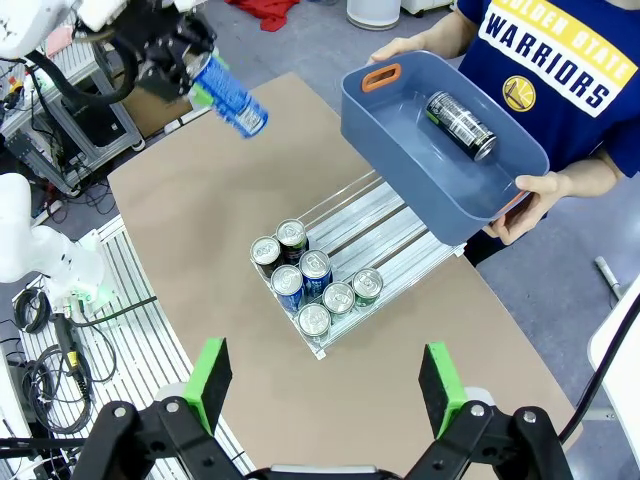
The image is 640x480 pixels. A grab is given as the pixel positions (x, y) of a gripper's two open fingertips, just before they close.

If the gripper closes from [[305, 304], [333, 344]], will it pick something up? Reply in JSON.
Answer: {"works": false, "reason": "off_balance"}

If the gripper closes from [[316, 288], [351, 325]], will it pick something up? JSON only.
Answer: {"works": true}

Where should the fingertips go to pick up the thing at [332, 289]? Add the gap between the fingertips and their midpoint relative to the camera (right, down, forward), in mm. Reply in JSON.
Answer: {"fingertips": [[314, 293], [362, 313]], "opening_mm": 86, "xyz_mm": [32, 90, 593]}

